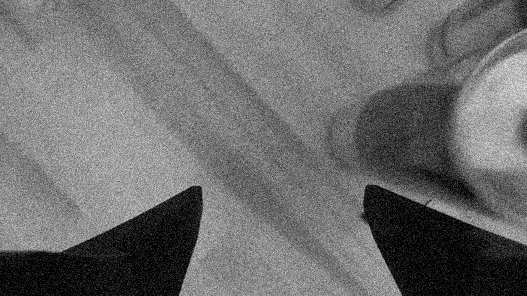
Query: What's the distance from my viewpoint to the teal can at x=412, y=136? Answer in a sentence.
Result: I'd estimate 0.103 metres.
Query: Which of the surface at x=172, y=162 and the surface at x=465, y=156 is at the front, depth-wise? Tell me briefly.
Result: Should be the surface at x=465, y=156.
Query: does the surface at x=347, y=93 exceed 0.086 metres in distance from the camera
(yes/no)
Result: Yes
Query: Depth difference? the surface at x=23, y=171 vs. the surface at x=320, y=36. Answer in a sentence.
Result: The gap is 0.036 metres.
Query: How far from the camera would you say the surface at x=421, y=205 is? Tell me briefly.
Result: Close to 0.083 metres.
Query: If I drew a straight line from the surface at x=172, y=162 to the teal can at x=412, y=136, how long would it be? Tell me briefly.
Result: Somewhere around 0.202 metres.
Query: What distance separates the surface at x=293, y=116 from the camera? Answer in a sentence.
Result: The surface at x=293, y=116 sits about 0.206 metres away.
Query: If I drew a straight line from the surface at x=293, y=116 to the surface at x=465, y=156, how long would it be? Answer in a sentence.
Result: It's about 0.134 metres.
